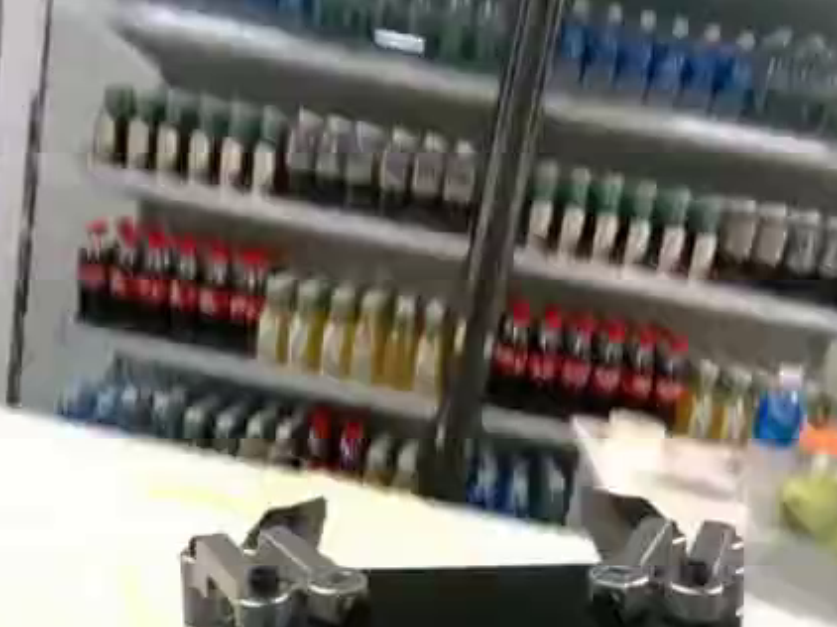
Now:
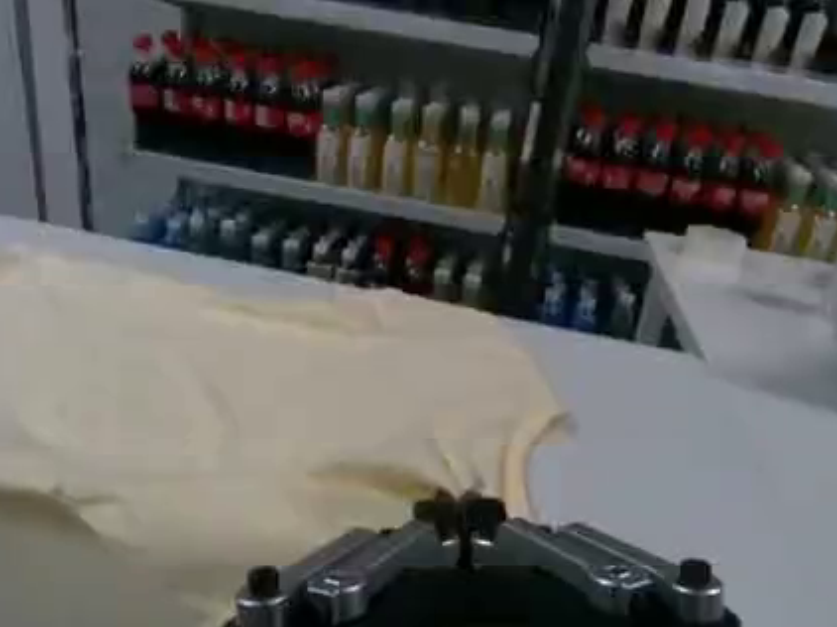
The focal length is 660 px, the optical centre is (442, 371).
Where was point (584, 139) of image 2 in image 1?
[512, 332]
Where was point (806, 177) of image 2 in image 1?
[713, 371]
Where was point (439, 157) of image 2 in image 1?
[376, 343]
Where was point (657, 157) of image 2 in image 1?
[579, 350]
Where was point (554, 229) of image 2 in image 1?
[486, 413]
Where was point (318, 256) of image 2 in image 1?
[252, 435]
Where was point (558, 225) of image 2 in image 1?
[490, 409]
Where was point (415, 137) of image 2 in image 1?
[353, 324]
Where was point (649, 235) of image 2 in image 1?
[575, 421]
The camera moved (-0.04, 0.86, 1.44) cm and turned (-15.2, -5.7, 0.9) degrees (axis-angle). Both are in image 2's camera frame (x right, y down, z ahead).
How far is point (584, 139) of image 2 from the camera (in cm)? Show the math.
Match in image 1: (512, 332)
Lens distortion: small
With the camera's turn undone = (512, 332) rotated by (15.2, 5.7, -0.9) degrees = (583, 145)
Disparity in y = 145 - 139 = 6 px, too small to triangulate
Depth by eye ~ 133.3 cm
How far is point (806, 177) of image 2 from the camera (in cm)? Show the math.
Match in image 1: (713, 371)
Lens distortion: small
With the camera's turn undone = (713, 371) rotated by (15.2, 5.7, -0.9) degrees = (804, 182)
Disparity in y = 182 - 177 = 5 px, too small to triangulate
Depth by eye ~ 131.0 cm
